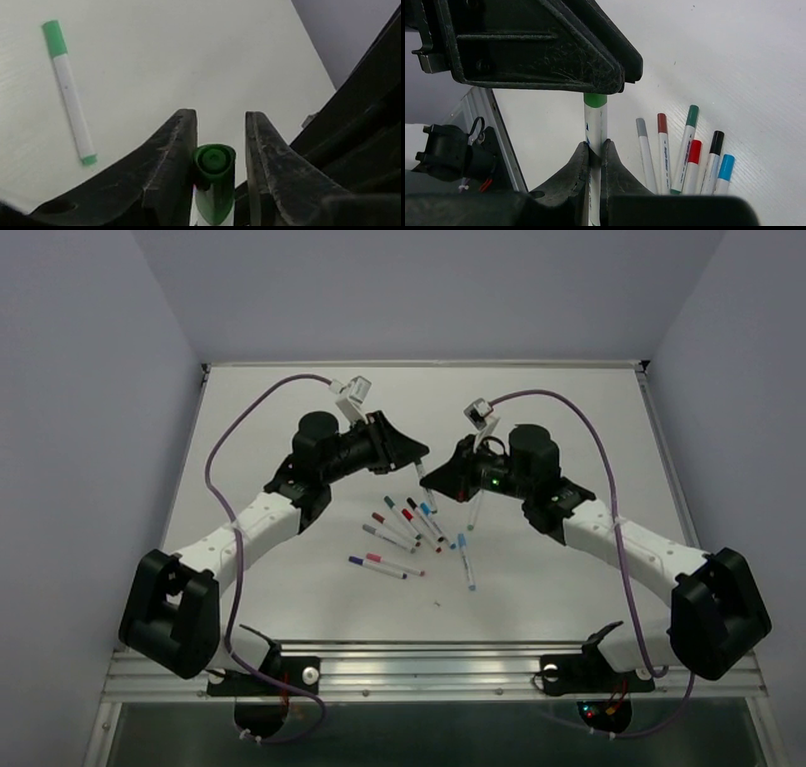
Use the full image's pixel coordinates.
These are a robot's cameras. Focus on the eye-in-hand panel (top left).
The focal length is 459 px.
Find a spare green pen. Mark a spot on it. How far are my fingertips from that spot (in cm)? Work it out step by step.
Where the fingertips would meet: at (220, 117), depth: about 14.9 cm
Spare green pen: at (69, 91), depth: about 37.5 cm
Forward = object depth - fingertip depth = 37.5 - 14.9 = 22.6 cm
Right of the fingertips: about -13.3 cm
Down from the fingertips: about 0.3 cm
Distance = sqrt(forward^2 + right^2 + down^2) = sqrt(22.6^2 + (-13.3)^2 + 0.3^2) = 26.2 cm
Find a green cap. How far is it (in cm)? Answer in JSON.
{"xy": [214, 166], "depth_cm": 12.6}
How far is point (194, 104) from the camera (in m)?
0.49
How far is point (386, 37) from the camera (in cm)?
18.3
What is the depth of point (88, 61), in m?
0.40
